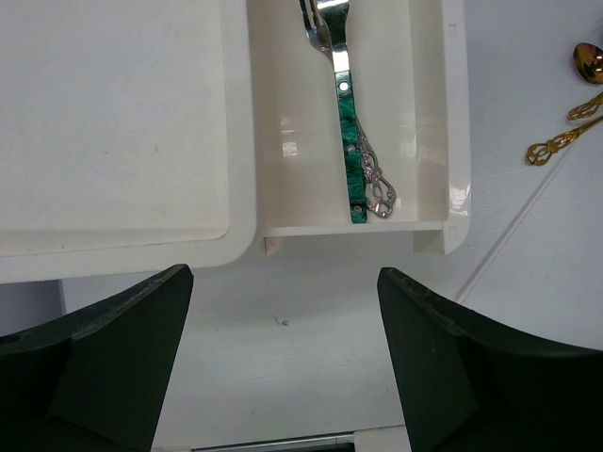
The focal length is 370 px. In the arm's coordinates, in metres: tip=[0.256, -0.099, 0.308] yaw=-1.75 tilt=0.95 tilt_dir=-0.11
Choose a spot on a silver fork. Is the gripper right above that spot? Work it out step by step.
Silver fork: at (317, 28)
Going straight down, the gripper lands at: (315, 262)
Error right in the image ~ 0.009 m
Error up in the image ~ 0.182 m
Image right, in the arm's axes = (cos(yaw), sin(yaw)) = (cos(-1.75), sin(-1.75)) = (-0.178, -0.984)
Image up, in the arm's axes = (-sin(yaw), cos(yaw)) = (0.984, -0.178)
Move = error right * image right + error up * image up = 0.009 * (-0.178, -0.984) + 0.182 * (0.984, -0.178) = (0.177, -0.041) m
Target = tip + move = (0.256, -0.099) + (0.177, -0.041) = (0.433, -0.140) m
Distance to move = sqrt(0.177**2 + (-0.041)**2) = 0.182 m
Lined up (within 0.02 m)? 0.182 >= 0.02, so no
